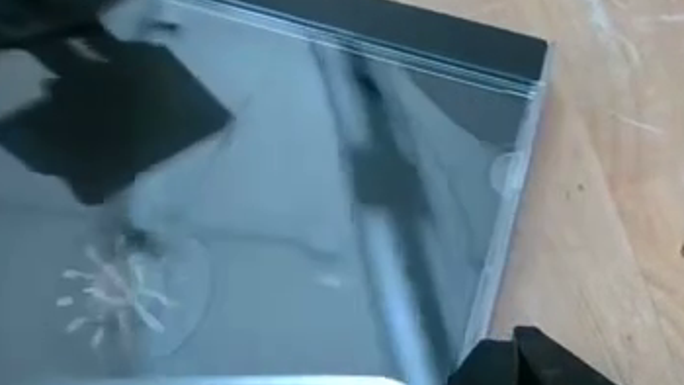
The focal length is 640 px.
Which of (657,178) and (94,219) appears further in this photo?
(94,219)

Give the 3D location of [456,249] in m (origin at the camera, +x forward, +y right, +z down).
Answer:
(0.121, 0.022, 0.011)

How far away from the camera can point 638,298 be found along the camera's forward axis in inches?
3.99

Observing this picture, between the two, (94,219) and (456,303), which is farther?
(94,219)

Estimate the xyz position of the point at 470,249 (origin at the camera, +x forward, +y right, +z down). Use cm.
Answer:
(12.0, 2.5, 1.1)

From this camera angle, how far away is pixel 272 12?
159 millimetres

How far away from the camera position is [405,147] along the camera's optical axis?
137 mm

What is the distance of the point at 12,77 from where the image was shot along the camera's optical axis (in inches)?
6.34

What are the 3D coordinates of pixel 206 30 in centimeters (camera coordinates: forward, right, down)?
(16.0, -3.1, -3.8)

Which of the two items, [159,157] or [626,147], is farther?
[159,157]

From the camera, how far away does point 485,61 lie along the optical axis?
140 mm

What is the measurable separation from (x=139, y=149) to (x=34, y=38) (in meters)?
0.042

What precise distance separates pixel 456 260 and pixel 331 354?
3.0cm

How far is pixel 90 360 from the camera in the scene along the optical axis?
5.06 inches

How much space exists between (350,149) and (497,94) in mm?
34

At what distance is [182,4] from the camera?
0.163 metres

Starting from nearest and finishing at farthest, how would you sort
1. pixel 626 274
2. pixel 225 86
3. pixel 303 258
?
pixel 626 274
pixel 303 258
pixel 225 86

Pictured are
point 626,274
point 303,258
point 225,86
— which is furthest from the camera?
point 225,86

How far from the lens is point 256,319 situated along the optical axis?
0.126 m

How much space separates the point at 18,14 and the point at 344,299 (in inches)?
4.29

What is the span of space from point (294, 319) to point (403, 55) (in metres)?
0.065

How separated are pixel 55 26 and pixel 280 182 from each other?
70 mm

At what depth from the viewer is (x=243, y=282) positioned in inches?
5.13
